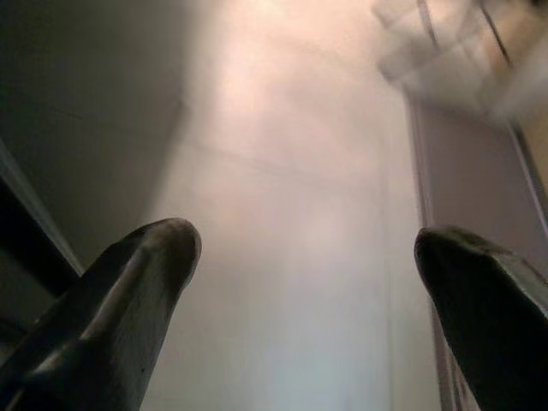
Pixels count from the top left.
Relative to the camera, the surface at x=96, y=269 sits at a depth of 7 cm.
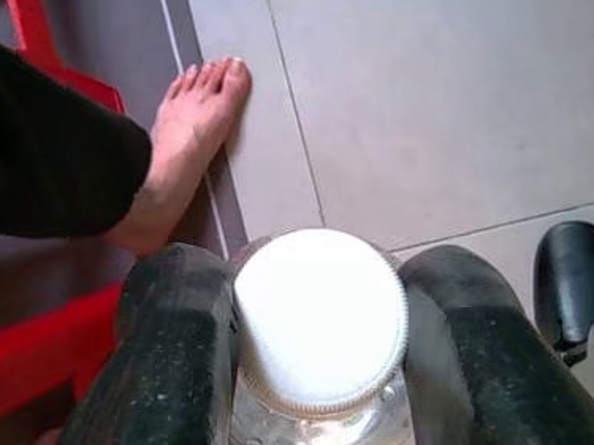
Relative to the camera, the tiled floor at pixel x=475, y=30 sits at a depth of 64 cm.
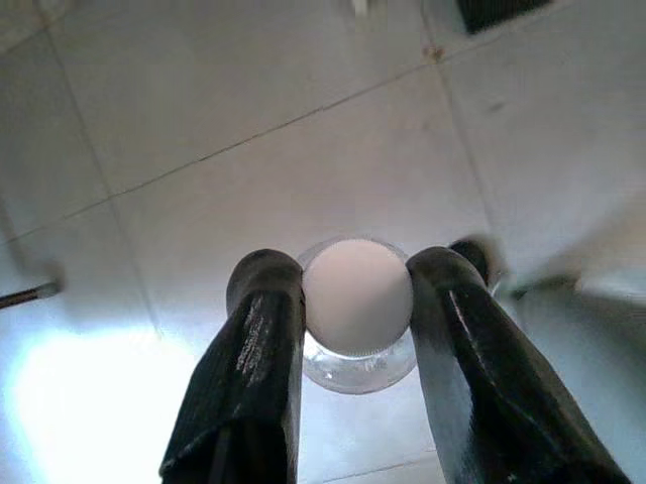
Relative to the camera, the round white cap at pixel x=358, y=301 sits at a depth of 9 cm.
